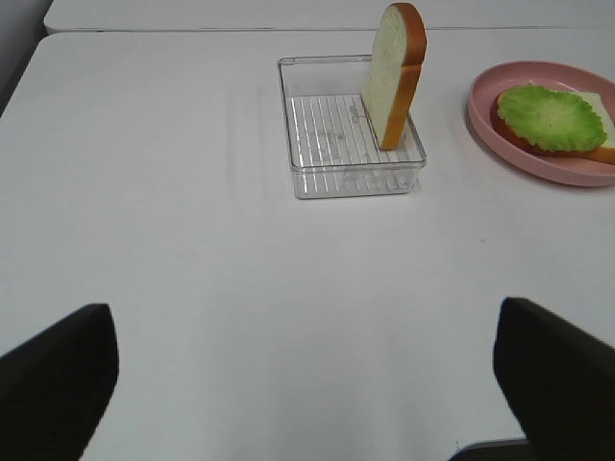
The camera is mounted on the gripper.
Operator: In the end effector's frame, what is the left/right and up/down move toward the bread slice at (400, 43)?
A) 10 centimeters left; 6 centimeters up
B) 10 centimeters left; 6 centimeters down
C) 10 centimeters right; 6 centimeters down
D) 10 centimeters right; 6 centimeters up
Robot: D
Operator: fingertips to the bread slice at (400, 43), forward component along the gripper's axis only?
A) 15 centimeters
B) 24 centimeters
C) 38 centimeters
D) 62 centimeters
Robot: C
